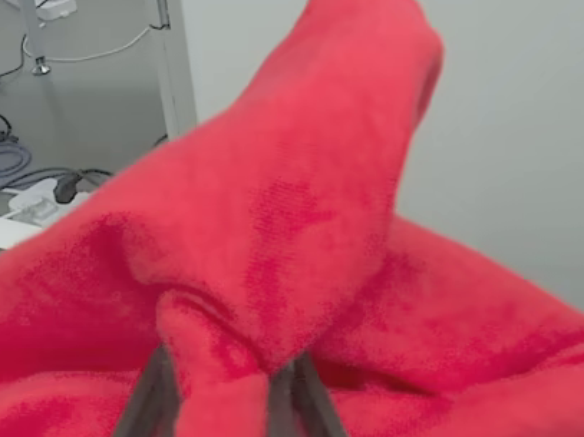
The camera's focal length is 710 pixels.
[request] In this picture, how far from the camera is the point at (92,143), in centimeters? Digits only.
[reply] 125.8
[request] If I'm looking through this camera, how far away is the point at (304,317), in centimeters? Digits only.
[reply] 9.2
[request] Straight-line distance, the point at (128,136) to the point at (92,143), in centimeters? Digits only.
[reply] 6.6
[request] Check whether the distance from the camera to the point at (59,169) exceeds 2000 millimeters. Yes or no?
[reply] no
